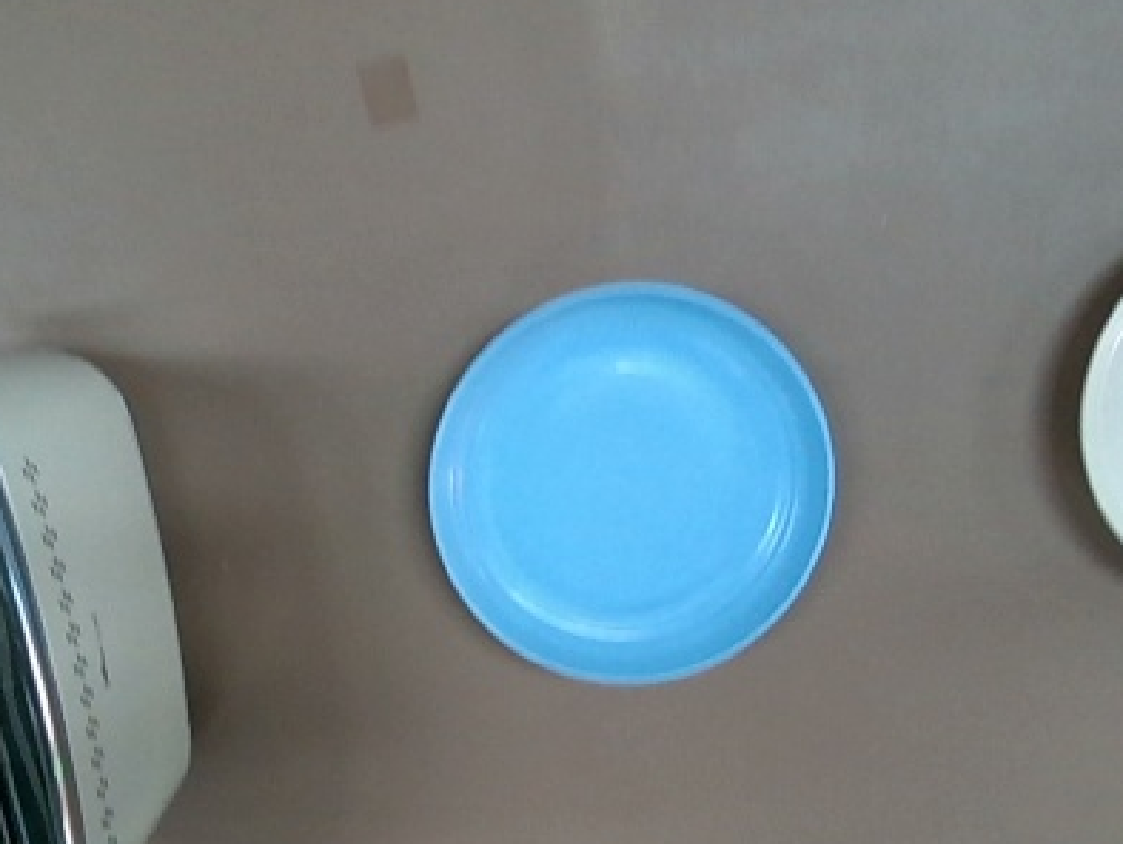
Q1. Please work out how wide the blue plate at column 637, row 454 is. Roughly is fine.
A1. 20 cm

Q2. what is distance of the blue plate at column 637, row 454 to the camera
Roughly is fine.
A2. 56 cm

